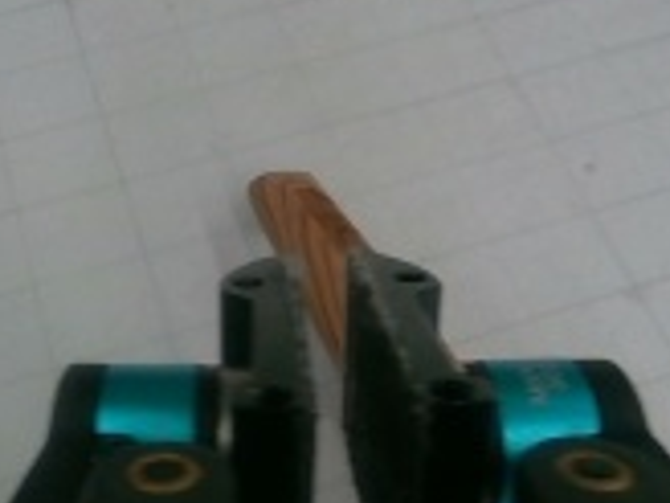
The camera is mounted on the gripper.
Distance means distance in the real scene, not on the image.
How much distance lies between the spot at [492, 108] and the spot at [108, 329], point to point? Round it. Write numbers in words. four inches
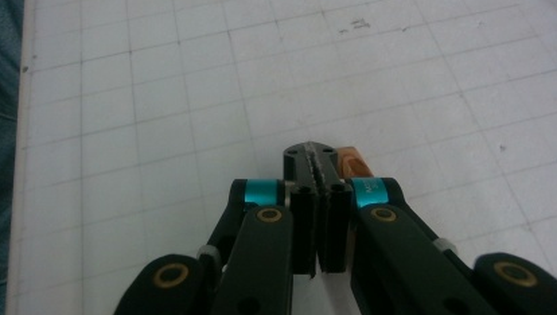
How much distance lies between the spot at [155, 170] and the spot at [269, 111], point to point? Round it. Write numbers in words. two inches
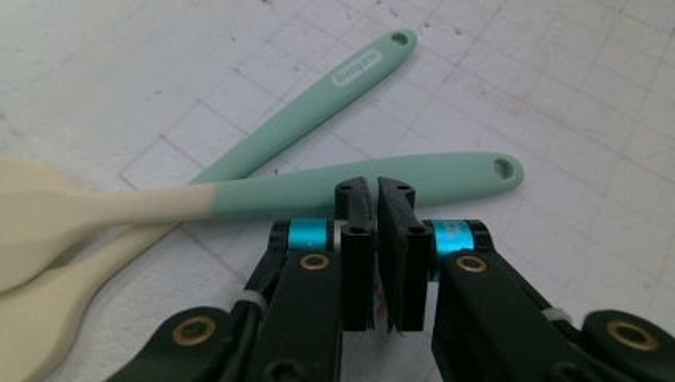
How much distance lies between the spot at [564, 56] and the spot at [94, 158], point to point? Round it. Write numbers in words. eight inches
